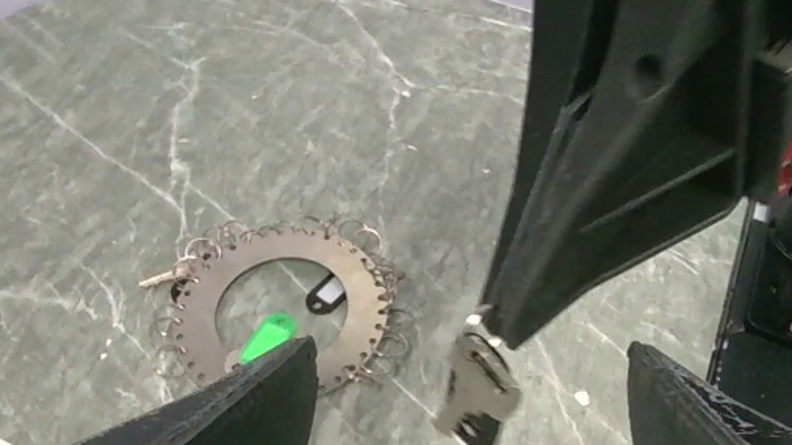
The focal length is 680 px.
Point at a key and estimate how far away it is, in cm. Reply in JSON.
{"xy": [479, 394], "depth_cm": 19.5}
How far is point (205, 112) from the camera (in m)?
0.58
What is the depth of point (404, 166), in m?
0.56
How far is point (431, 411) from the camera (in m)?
0.42
